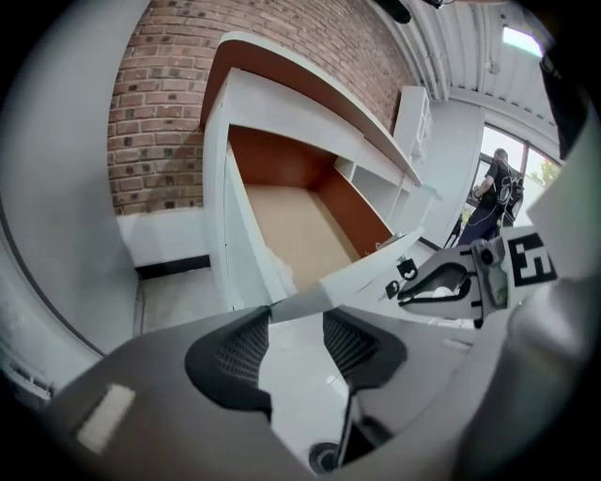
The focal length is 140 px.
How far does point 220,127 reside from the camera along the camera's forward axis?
14.6cm

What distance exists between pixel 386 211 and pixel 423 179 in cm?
196.5

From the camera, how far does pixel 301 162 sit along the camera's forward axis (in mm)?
329

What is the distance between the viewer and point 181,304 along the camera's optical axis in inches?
20.37

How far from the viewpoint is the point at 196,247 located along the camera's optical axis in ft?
2.185

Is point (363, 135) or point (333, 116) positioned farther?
point (363, 135)

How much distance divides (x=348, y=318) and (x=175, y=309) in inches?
30.10

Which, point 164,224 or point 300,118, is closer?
point 300,118

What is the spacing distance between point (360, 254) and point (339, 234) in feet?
0.240

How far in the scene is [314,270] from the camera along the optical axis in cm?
26.6

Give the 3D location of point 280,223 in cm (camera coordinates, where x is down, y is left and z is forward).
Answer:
(-2.9, 3.6, 30.1)

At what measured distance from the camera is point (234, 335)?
63 mm

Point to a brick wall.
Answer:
[159, 113]

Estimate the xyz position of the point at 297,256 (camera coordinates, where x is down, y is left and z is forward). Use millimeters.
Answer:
(39, 0, 270)

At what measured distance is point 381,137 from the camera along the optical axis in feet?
0.905

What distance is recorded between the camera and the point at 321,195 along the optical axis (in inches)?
16.45

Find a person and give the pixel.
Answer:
(493, 193)

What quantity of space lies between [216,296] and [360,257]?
66.9 centimetres

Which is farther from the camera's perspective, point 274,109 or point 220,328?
point 274,109
